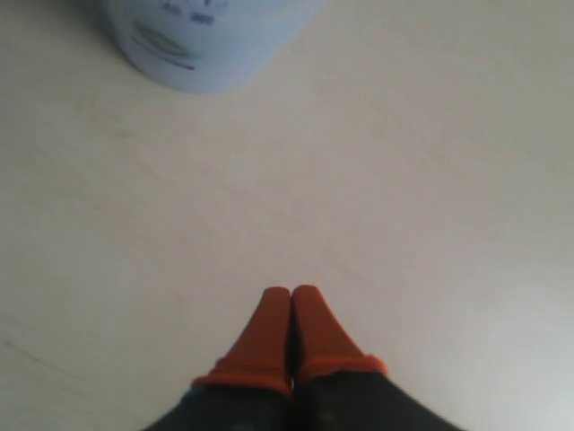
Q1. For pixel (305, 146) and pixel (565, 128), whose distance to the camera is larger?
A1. pixel (565, 128)

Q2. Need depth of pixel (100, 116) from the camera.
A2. 8.9 inches

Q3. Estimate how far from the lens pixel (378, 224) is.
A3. 10.6 inches

